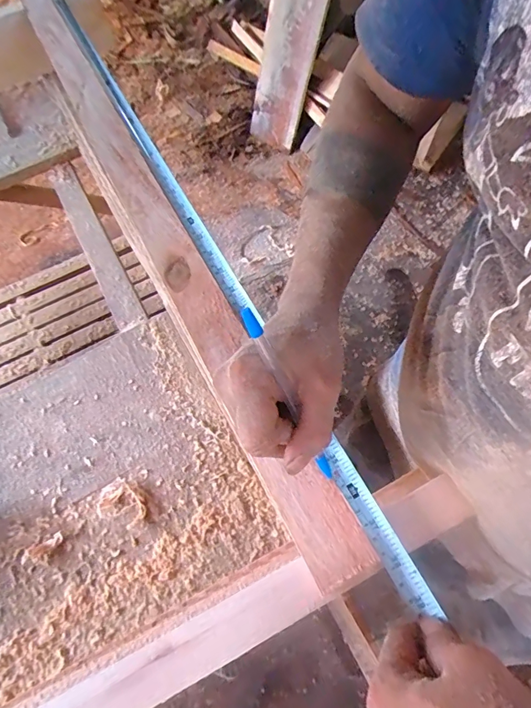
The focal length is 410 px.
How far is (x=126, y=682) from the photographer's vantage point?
0.259 m

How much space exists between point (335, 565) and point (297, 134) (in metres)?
1.851

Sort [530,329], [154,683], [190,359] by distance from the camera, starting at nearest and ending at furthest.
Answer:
1. [530,329]
2. [154,683]
3. [190,359]

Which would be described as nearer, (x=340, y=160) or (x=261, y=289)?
(x=340, y=160)

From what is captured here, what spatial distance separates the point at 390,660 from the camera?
0.218 meters

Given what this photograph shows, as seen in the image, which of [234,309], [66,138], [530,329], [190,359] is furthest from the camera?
[66,138]

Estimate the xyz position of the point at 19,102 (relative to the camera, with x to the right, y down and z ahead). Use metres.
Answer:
(-0.468, -0.480, 0.788)

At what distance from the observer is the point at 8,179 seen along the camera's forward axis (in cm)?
70.8

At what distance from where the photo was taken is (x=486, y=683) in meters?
0.180

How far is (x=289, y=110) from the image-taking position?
169.9cm

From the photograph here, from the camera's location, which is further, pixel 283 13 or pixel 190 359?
pixel 283 13

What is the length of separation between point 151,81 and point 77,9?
63.92 inches

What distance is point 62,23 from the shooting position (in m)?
0.704

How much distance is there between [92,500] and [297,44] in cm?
171.9

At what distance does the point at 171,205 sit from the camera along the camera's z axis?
0.441m

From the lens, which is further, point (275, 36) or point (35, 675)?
point (275, 36)

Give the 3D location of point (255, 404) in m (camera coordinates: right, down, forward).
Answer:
(-0.006, 0.029, 0.243)

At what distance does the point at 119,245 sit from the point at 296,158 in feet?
3.376

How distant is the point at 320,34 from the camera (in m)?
1.498

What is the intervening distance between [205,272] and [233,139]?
1738mm

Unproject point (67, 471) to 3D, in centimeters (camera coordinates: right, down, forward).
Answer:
(-22.7, 13.5, 47.3)

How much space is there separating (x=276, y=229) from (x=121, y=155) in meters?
1.198

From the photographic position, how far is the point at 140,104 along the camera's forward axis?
2091 mm
